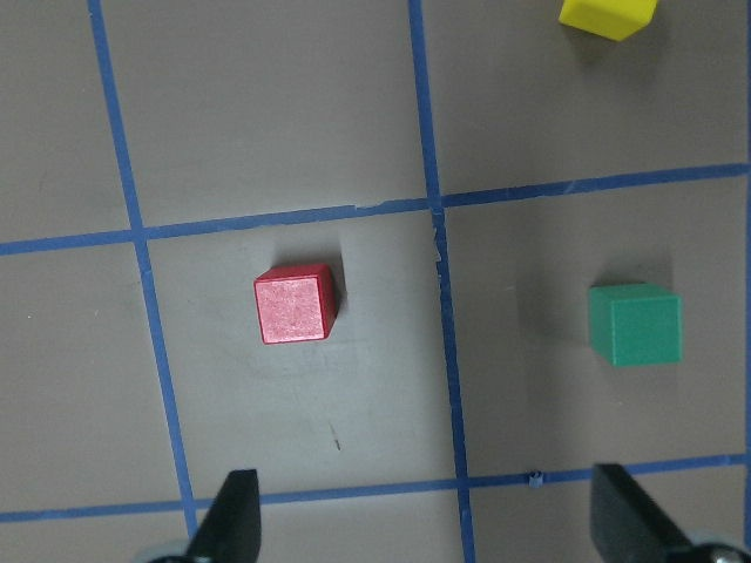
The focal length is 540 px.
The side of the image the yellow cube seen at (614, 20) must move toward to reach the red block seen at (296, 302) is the left.
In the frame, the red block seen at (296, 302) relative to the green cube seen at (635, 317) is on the left.
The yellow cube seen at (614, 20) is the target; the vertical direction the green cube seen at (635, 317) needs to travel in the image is up.
